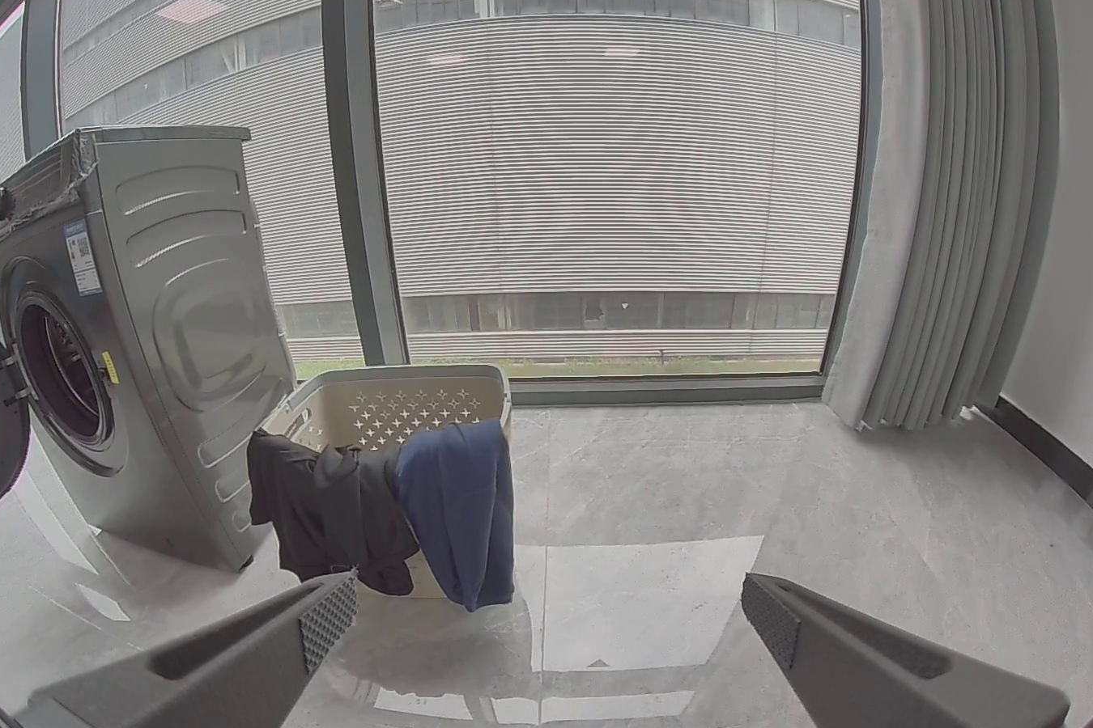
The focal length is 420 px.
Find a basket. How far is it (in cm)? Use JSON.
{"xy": [372, 408], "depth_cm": 77.4}
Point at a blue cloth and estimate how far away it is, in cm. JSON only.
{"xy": [453, 472], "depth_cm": 50.3}
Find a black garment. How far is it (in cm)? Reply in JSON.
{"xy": [329, 503], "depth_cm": 50.4}
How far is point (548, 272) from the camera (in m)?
1.210
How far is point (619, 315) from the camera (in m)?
1.265
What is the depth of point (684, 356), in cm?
132.0
